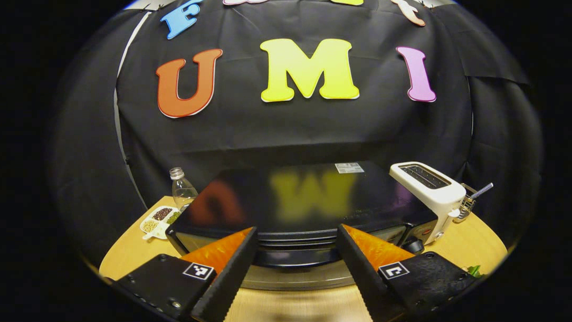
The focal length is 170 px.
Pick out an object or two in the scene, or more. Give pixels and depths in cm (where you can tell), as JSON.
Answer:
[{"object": "food", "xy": [473, 270]}, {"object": "spoon", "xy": [483, 190]}, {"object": "wooden table", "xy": [286, 314]}, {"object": "black electric oven", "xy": [302, 198], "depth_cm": 20.7}, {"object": "white toaster", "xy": [428, 187], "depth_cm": 23.5}, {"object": "clear bottle", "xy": [180, 187]}]

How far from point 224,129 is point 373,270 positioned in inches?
22.16

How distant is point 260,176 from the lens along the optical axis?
0.28 meters

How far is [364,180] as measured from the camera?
0.764 ft

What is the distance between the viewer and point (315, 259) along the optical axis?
0.13 metres

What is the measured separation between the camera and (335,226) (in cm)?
15.2

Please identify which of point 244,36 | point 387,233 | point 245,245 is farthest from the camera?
point 244,36

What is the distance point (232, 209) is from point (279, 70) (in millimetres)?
508

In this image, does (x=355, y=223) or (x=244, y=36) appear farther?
(x=244, y=36)

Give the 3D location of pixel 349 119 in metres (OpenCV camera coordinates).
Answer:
(0.211, -0.160, 0.519)

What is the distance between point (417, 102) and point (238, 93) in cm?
67.6

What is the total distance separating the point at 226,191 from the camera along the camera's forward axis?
0.784ft

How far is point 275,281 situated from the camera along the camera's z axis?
0.15 meters

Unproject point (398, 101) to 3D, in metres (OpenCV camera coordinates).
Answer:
(0.413, -0.252, 0.485)

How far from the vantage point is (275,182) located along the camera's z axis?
0.836 feet

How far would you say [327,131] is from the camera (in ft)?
1.74

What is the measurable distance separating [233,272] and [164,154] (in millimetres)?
654
